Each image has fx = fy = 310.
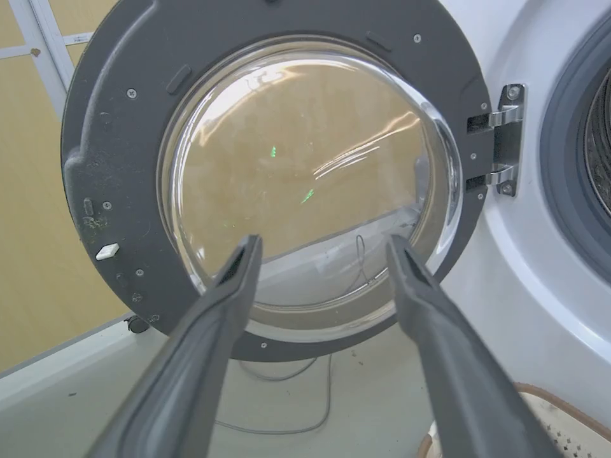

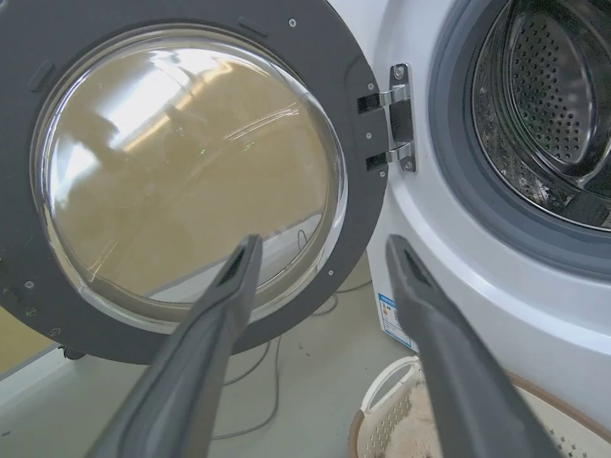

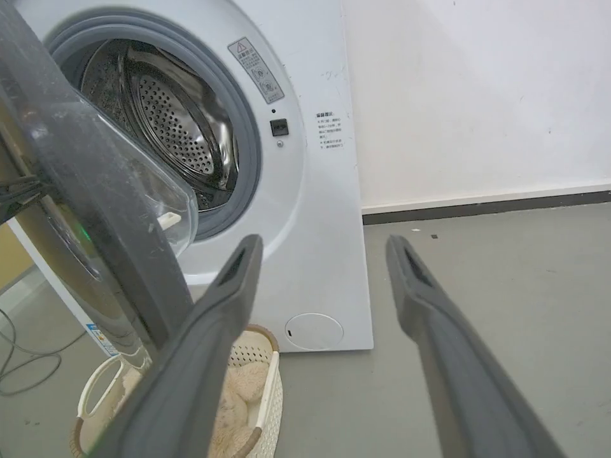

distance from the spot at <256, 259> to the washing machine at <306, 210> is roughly 0.37 m
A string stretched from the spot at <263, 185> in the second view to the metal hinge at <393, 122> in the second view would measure 0.20 m.
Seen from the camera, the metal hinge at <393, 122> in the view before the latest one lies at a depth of 0.41 m.
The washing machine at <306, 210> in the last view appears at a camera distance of 0.47 m.
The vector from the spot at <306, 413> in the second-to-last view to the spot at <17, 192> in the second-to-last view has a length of 0.57 m.
